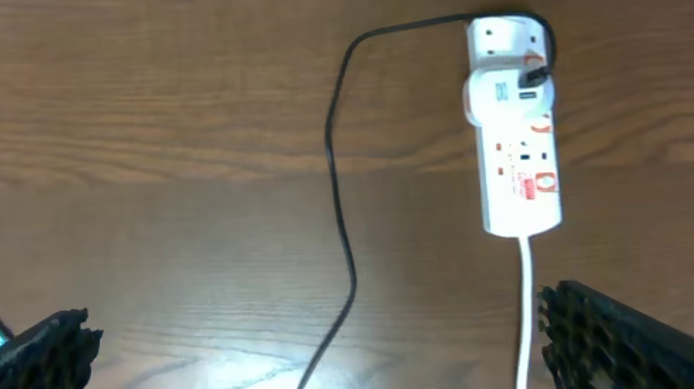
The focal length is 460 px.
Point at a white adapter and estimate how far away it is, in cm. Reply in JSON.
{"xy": [510, 81], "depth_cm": 39.1}
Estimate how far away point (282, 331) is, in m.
0.454
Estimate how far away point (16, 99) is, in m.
0.500
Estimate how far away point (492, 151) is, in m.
0.423
